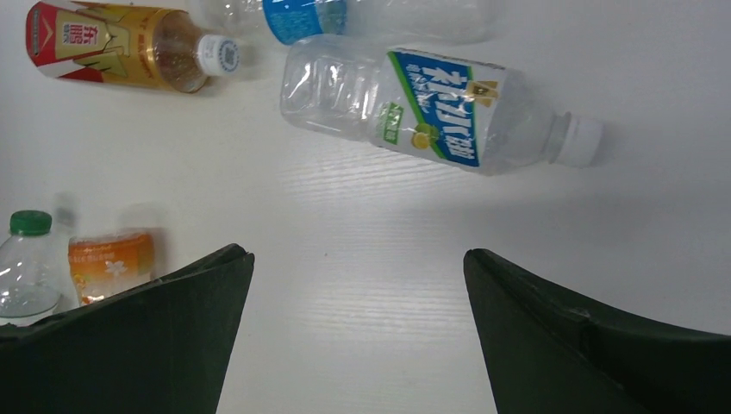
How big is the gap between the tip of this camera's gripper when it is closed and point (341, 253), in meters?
0.164

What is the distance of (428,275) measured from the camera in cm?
29.0

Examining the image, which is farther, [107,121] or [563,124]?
[107,121]

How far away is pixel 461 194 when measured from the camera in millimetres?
276

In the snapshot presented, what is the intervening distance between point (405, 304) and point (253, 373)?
16.8 cm

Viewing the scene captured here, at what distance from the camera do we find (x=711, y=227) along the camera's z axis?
9.11 inches

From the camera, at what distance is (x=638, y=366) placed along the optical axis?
0.185 ft

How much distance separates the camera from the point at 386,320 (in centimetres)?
30.5

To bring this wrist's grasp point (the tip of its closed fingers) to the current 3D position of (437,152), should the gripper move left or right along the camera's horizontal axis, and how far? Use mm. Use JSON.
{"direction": "right", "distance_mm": 46}

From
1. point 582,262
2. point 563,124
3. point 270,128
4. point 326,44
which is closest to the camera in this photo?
point 563,124

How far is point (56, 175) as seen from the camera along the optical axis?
40.8 centimetres

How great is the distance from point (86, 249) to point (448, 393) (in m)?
0.328

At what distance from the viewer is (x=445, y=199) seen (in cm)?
28.0

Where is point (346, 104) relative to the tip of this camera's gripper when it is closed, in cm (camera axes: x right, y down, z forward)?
(-0.8, -8.0, 8.0)

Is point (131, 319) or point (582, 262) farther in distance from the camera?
point (582, 262)

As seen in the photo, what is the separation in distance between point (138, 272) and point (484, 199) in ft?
1.020

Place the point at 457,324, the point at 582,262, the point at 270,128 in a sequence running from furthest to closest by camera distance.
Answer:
the point at 270,128 → the point at 457,324 → the point at 582,262

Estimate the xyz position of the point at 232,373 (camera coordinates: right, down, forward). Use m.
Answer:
(-0.127, 0.164, 0.360)

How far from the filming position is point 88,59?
0.965ft

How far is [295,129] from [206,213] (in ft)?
0.397

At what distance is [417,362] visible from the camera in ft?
0.984

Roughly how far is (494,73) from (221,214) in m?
0.261

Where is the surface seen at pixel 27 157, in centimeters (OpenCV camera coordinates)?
(-38.3, -5.5, 41.9)

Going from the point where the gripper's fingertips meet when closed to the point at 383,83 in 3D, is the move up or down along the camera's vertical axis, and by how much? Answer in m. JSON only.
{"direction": "up", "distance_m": 0.090}

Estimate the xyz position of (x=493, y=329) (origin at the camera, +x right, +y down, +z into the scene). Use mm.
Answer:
(41, 39, 117)

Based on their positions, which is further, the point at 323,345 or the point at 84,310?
the point at 323,345

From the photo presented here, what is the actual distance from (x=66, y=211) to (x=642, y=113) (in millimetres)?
541
